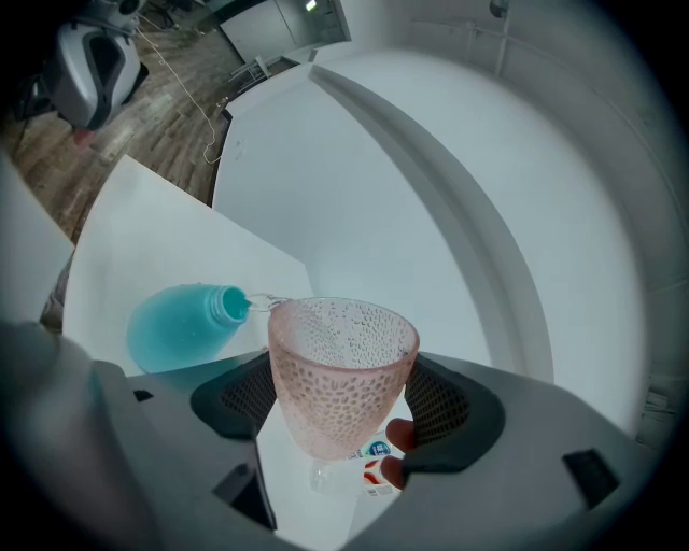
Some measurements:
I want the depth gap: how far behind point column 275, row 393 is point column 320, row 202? 0.677 m.
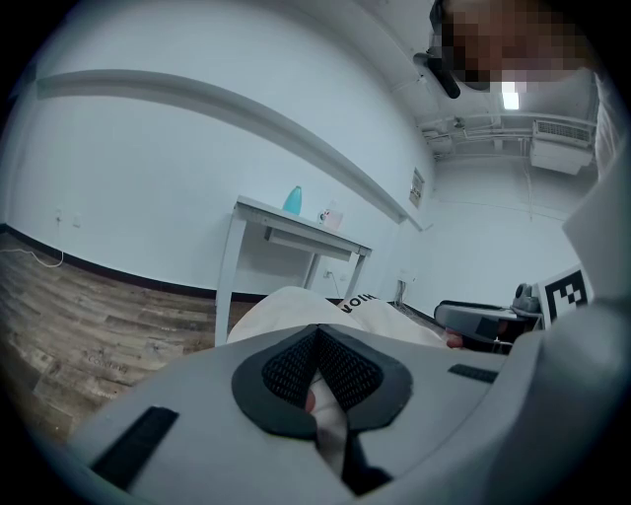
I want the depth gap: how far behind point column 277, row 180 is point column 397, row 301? 1.146 m.
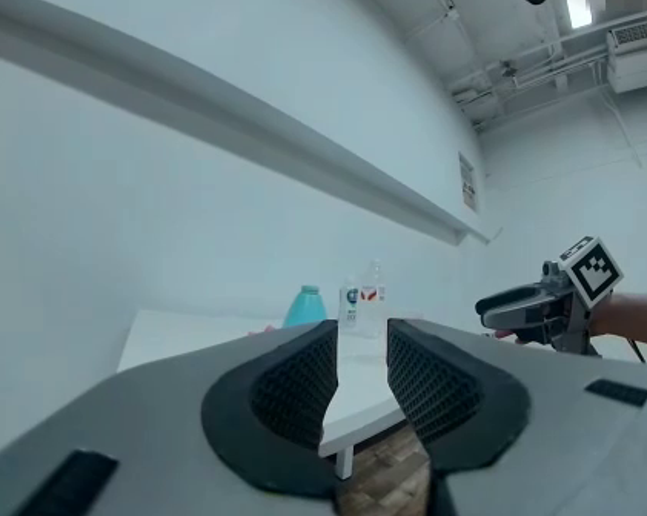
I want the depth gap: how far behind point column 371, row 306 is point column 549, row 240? 0.997 m.
